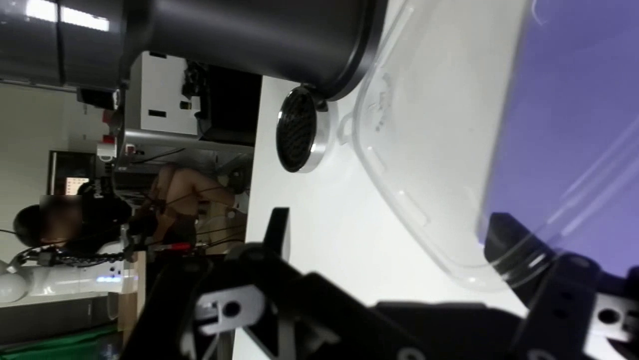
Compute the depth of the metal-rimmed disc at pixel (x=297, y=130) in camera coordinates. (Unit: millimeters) Roughly 387 millimeters
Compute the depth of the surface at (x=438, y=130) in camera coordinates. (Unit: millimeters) Roughly 272 millimeters
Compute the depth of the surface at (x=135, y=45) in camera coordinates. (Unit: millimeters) Roughly 265 millimeters
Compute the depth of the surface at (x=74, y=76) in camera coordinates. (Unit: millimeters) Roughly 251 millimeters
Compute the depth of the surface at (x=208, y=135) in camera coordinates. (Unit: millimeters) Roughly 1726 millimeters
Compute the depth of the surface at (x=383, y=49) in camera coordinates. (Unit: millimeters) Roughly 325 millimeters
